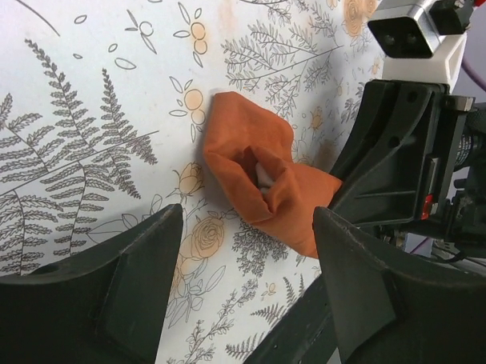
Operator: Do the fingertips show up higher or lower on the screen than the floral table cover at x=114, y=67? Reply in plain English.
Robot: In the image, the fingertips appear lower than the floral table cover at x=114, y=67.
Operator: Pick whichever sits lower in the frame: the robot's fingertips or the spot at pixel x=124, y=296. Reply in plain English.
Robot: In the frame, the spot at pixel x=124, y=296 appears lower than the robot's fingertips.
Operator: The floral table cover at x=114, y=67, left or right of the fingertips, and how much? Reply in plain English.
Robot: Measured sideways from the fingers, the position of the floral table cover is 0.059 metres to the left.
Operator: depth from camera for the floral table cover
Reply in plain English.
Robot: The distance from the camera to the floral table cover comes out to 0.139 metres.
